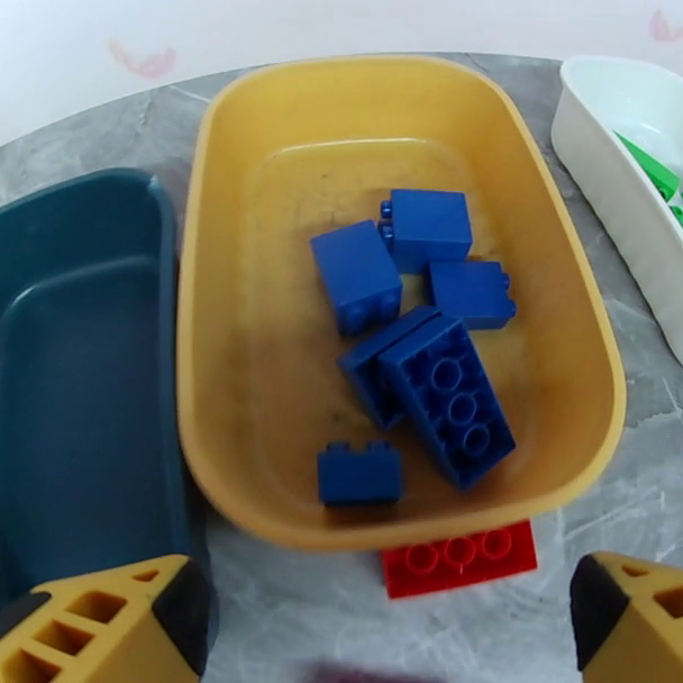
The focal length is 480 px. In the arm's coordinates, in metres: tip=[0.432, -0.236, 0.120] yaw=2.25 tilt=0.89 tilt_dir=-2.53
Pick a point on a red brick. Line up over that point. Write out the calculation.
Red brick: pixel (461, 556)
Spot straight below the gripper: (374, 564)
Error right in the picture: about 0.035 m
Error up in the picture: about 0.003 m
Picture right, in the arm's axes = (cos(yaw), sin(yaw)) = (cos(2.25), sin(2.25)) = (-0.628, 0.778)
Picture up, in the arm's axes = (-sin(yaw), cos(yaw)) = (-0.778, -0.628)
Move = error right * picture right + error up * picture up = 0.035 * (-0.628, 0.778) + 0.003 * (-0.778, -0.628) = (-0.024, 0.025) m
New position = tip + move = (0.432, -0.236) + (-0.024, 0.025) = (0.408, -0.211) m
Length of the move = sqrt((-0.024)^2 + 0.025^2) = 0.035 m
Lined up to begin with (within 0.02 m)? 0.035 >= 0.02, so no
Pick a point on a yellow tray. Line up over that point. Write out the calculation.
Yellow tray: pixel (225, 146)
Spot straight below the gripper: (374, 564)
Error right in the picture: about -0.085 m
Error up in the picture: about 0.194 m
Picture right, in the arm's axes = (cos(yaw), sin(yaw)) = (cos(2.25), sin(2.25)) = (-0.628, 0.778)
Picture up, in the arm's axes = (-sin(yaw), cos(yaw)) = (-0.778, -0.628)
Move = error right * picture right + error up * picture up = -0.085 * (-0.628, 0.778) + 0.194 * (-0.778, -0.628) = (-0.098, -0.188) m
New position = tip + move = (0.432, -0.236) + (-0.098, -0.188) = (0.334, -0.424) m
Length of the move = sqrt((-0.098)^2 + (-0.188)^2) = 0.212 m
Lined up to begin with (within 0.02 m)? 0.212 >= 0.02, so no
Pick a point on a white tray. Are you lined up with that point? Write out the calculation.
White tray: pixel (674, 302)
Spot straight below the gripper: (374, 564)
Error right in the picture: about 0.160 m
Error up in the picture: about 0.124 m
Picture right, in the arm's axes = (cos(yaw), sin(yaw)) = (cos(2.25), sin(2.25)) = (-0.628, 0.778)
Picture up, in the arm's axes = (-sin(yaw), cos(yaw)) = (-0.778, -0.628)
Move = error right * picture right + error up * picture up = 0.160 * (-0.628, 0.778) + 0.124 * (-0.778, -0.628) = (-0.197, 0.047) m
New position = tip + move = (0.432, -0.236) + (-0.197, 0.047) = (0.235, -0.189) m
Length of the move = sqrt((-0.197)^2 + 0.047^2) = 0.203 m
Lined up (within 0.02 m)? 0.203 >= 0.02, so no
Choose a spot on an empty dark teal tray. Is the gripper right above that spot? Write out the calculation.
Empty dark teal tray: pixel (69, 371)
Spot straight below the gripper: (374, 564)
Error right in the picture: about -0.168 m
Error up in the picture: about 0.082 m
Picture right, in the arm's axes = (cos(yaw), sin(yaw)) = (cos(2.25), sin(2.25)) = (-0.628, 0.778)
Picture up, in the arm's axes = (-sin(yaw), cos(yaw)) = (-0.778, -0.628)
Move = error right * picture right + error up * picture up = -0.168 * (-0.628, 0.778) + 0.082 * (-0.778, -0.628) = (0.042, -0.182) m
New position = tip + move = (0.432, -0.236) + (0.042, -0.182) = (0.474, -0.418) m
Length of the move = sqrt(0.042^2 + (-0.182)^2) = 0.187 m
Lined up (within 0.02 m)? 0.187 >= 0.02, so no
